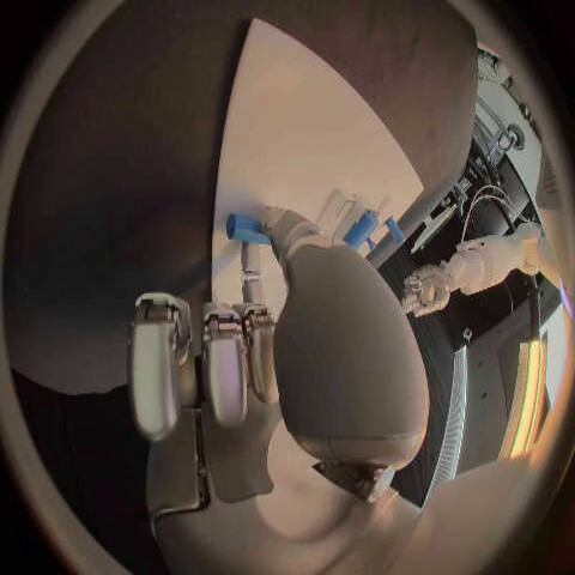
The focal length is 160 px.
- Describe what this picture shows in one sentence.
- A fisheye view from a robot's wrist shows a grey robotic hand with jointed fingers near some blue objects on a pale surface, with another robotic hand off to the right.
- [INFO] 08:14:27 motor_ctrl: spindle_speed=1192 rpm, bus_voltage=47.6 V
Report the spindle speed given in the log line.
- The spindle speed is 1192 rpm.
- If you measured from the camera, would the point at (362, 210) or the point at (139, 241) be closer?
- the point at (139, 241)
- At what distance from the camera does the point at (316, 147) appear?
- approx. 10.0 cm
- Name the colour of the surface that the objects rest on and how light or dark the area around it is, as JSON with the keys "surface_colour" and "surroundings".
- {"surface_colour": "pale beige or white", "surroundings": "dark"}
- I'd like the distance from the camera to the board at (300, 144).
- approx. 9.3 cm
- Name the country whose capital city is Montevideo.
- Uruguay
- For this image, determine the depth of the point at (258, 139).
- approx. 7.9 cm
